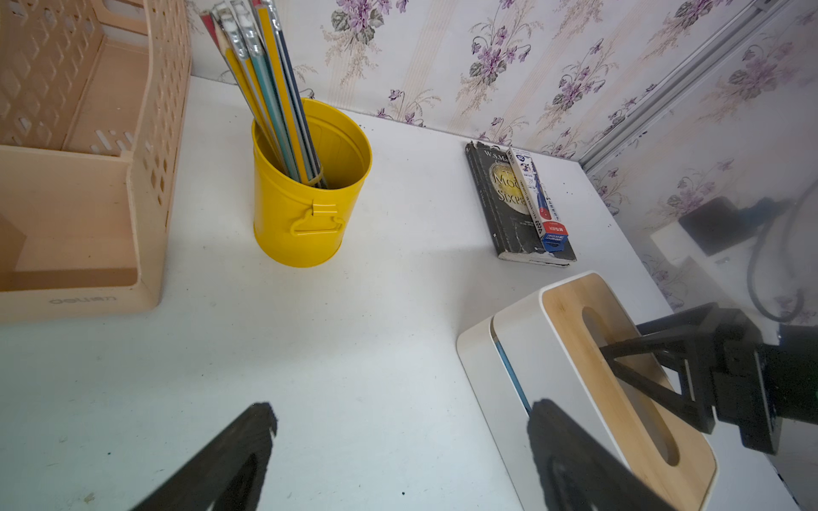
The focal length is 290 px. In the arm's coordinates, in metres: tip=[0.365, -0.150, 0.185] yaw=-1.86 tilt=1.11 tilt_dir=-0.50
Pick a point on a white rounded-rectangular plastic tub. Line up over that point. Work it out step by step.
White rounded-rectangular plastic tub: at (480, 371)
Where the gripper would land: (317, 442)
Error right in the picture ≈ 0.148 m
Error up in the picture ≈ 0.059 m
Picture right, in the arm's axes = (cos(yaw), sin(yaw)) = (cos(-1.86), sin(-1.86)) = (-0.285, -0.958)
Picture up, in the arm's axes = (-sin(yaw), cos(yaw)) = (0.958, -0.285)
Move = error right × picture right + error up × picture up = 0.148 × (-0.285, -0.958) + 0.059 × (0.958, -0.285) = (0.014, -0.159) m
Target = tip + move = (0.365, -0.150) + (0.014, -0.159) = (0.379, -0.309) m
Distance to move = √(0.014² + (-0.159)²) = 0.160 m
Lined up already (within 0.02 m)? 0.160 ≥ 0.02, so no
